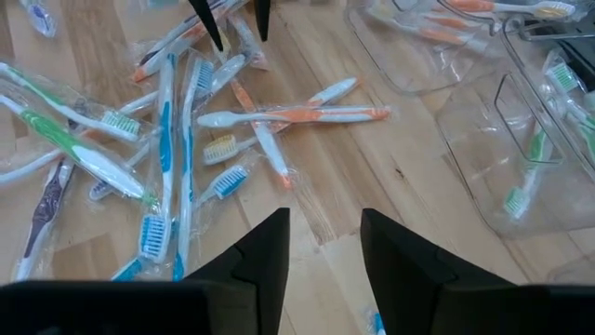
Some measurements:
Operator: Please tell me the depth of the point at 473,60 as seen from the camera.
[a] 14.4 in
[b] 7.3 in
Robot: [a]
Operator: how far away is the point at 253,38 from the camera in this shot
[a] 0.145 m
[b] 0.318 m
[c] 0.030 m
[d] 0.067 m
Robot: [b]
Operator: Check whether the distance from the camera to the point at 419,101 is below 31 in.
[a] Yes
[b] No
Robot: [a]
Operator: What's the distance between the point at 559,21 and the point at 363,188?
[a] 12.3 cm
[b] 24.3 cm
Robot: [b]
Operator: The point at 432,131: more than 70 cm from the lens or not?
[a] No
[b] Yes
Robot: [a]
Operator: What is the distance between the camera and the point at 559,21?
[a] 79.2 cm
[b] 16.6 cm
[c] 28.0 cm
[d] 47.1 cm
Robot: [c]
